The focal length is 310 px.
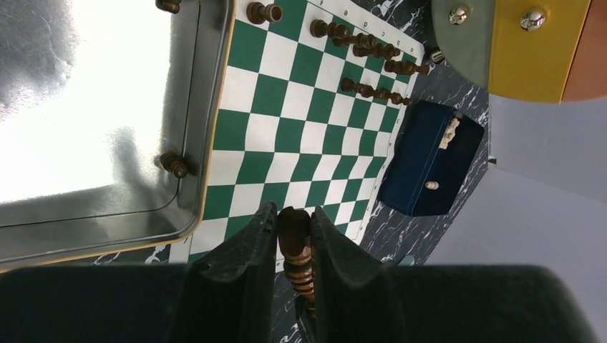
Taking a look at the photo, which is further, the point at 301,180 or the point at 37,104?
the point at 301,180

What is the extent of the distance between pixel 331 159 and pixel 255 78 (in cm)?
15.4

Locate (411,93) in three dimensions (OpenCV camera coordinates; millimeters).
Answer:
(173, -123, 468)

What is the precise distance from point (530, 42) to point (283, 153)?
295 millimetres

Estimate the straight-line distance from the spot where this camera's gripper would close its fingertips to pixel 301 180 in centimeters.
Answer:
22.5

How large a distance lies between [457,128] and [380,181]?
235 millimetres

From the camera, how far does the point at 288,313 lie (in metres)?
0.470

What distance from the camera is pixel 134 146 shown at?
0.233 m

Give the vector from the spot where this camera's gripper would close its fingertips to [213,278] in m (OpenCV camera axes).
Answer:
(-0.009, -0.004, -0.108)

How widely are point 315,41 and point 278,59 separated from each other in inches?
1.92

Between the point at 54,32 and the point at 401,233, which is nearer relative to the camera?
the point at 54,32

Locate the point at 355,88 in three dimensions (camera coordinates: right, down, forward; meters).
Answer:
(0.064, -0.097, 0.347)

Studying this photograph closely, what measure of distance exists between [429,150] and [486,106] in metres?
0.349

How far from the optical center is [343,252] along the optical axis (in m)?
0.087

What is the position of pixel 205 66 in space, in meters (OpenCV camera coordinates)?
(-0.065, -0.077, 0.217)

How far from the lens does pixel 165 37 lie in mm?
219

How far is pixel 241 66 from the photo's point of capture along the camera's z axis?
0.268 metres

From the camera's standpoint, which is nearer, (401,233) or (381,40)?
(381,40)

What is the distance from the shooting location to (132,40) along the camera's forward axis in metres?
0.206

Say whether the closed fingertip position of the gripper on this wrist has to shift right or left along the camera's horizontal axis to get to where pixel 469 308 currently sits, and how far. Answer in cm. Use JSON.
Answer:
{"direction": "right", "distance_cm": 2.0}

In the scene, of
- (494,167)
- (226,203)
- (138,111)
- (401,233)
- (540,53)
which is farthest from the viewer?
(494,167)

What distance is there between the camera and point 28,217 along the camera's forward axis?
0.676 feet

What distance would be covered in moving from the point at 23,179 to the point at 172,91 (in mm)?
112

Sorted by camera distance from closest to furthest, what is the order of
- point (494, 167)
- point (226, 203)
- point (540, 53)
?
1. point (226, 203)
2. point (540, 53)
3. point (494, 167)

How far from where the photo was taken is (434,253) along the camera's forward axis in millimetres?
853

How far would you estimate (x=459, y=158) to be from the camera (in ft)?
2.003

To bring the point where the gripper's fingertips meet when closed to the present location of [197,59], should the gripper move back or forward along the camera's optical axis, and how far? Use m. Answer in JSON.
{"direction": "forward", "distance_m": 0.082}
